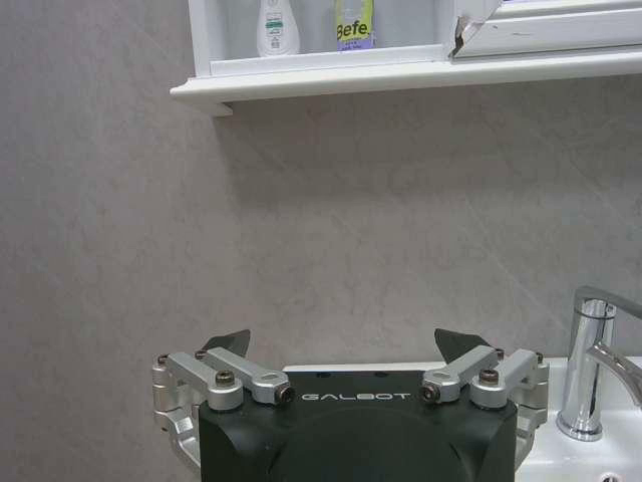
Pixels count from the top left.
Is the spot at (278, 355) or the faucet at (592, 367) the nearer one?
faucet at (592, 367)
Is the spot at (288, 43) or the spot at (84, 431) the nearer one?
spot at (288, 43)
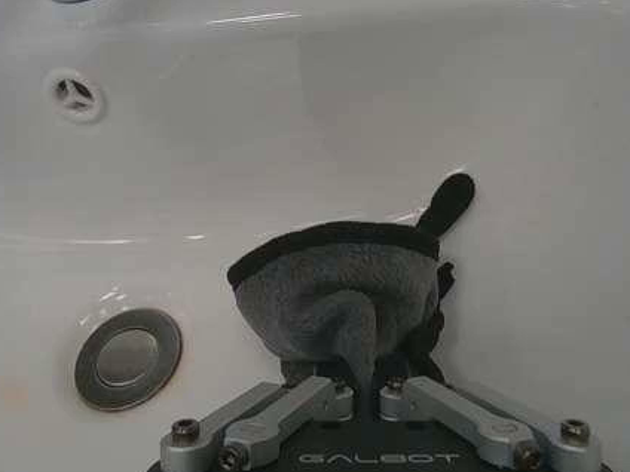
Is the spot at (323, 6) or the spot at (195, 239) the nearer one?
spot at (323, 6)
